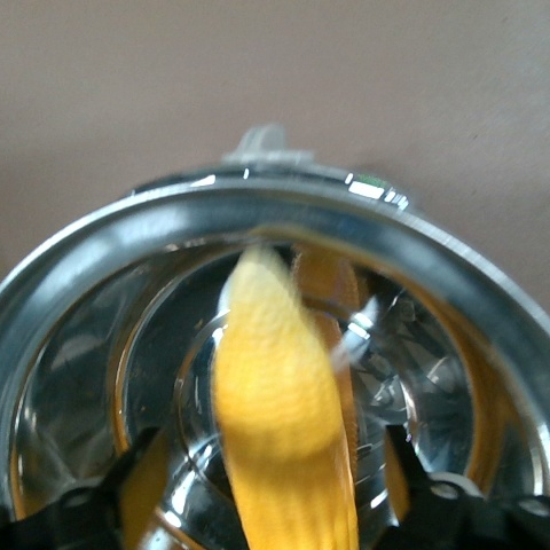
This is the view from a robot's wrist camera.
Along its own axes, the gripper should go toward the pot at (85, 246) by 0.06 metres left and 0.07 metres up.
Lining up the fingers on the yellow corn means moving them 0.00 metres right and 0.01 metres up.
